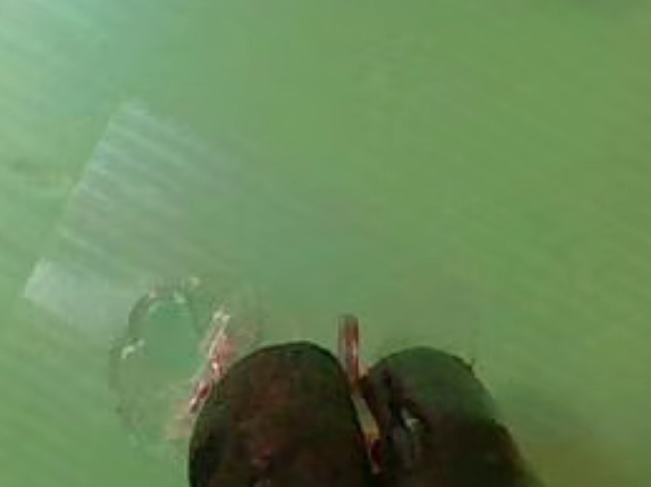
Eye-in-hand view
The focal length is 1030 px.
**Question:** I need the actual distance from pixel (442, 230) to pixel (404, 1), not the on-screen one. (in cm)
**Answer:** 2.9 centimetres

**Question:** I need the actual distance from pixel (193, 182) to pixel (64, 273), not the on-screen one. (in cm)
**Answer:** 2.1 centimetres

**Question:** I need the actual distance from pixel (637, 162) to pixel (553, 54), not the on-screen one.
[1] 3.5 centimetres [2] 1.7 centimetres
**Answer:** [2] 1.7 centimetres

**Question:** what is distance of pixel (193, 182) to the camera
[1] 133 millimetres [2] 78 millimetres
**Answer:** [1] 133 millimetres

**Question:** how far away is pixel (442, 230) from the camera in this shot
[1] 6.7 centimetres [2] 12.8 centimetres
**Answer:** [2] 12.8 centimetres

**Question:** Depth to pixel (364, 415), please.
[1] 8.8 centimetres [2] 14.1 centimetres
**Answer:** [1] 8.8 centimetres

